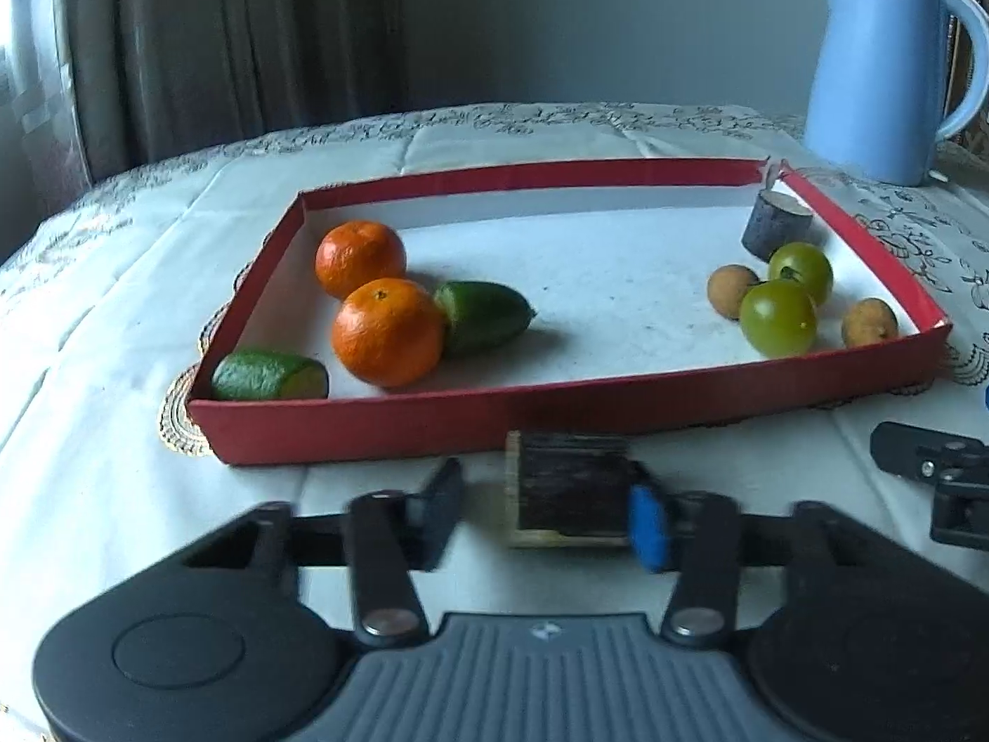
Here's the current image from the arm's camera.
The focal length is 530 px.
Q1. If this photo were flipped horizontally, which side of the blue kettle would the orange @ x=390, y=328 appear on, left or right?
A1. right

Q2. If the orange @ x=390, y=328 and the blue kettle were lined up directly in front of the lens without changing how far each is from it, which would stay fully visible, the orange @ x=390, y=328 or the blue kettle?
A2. the orange

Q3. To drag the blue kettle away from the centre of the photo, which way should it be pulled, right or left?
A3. right

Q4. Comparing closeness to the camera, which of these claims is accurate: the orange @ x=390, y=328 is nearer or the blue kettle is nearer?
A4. the orange is nearer

